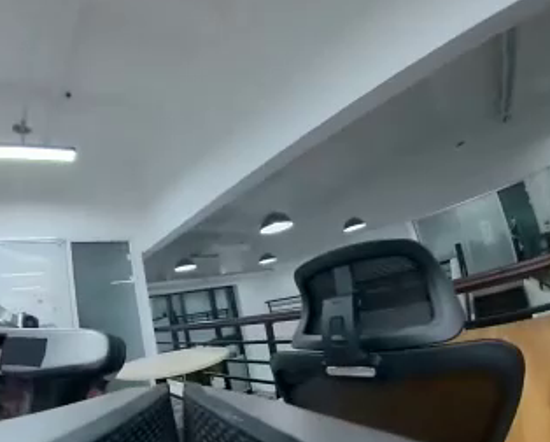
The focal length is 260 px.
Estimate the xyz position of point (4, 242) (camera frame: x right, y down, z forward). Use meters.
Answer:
(-3.075, 0.177, 1.995)

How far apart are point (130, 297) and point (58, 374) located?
356.8 cm

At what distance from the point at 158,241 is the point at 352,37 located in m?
2.879

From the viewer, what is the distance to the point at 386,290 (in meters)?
0.469

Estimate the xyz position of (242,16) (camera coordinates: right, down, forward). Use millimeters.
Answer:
(-172, -1926, 2237)

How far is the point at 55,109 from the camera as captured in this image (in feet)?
7.078

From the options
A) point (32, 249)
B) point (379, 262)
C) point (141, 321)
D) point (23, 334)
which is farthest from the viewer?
point (141, 321)

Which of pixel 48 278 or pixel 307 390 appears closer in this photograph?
pixel 307 390

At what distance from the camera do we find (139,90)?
255.1 centimetres

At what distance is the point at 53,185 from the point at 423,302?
12.869 ft

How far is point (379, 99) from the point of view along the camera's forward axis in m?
1.632

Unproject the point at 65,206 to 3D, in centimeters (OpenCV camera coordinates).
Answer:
(-270.6, -27.2, 275.7)

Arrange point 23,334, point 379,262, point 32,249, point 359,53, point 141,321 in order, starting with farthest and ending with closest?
point 141,321 > point 32,249 > point 359,53 > point 379,262 > point 23,334

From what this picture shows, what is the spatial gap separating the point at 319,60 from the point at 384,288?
183.6cm

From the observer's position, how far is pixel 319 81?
181.0 centimetres

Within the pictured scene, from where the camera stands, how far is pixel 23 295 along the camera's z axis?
1992mm

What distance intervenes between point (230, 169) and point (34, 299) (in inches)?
105.04

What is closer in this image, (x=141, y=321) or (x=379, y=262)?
(x=379, y=262)

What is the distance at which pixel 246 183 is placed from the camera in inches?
89.63

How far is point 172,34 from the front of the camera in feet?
7.091

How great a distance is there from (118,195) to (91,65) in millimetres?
1949

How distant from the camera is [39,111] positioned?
2054mm
